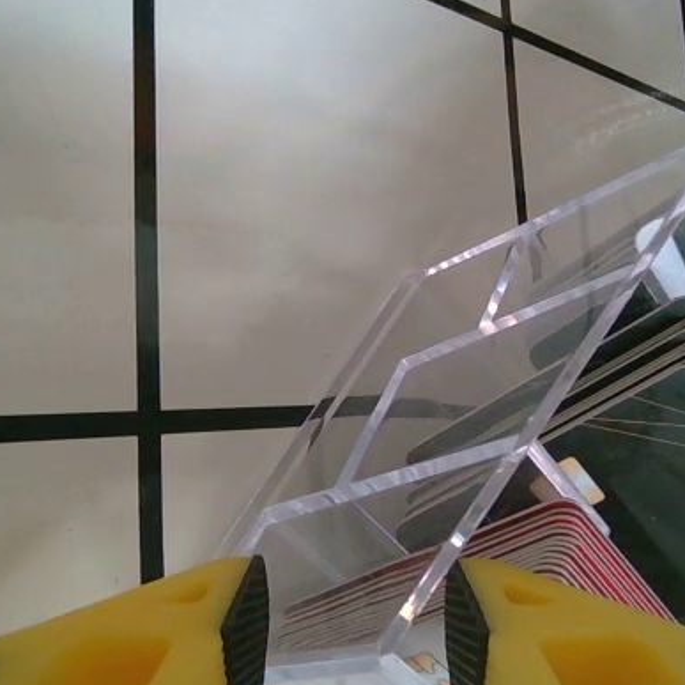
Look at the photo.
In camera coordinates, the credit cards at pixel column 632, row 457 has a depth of four inches.
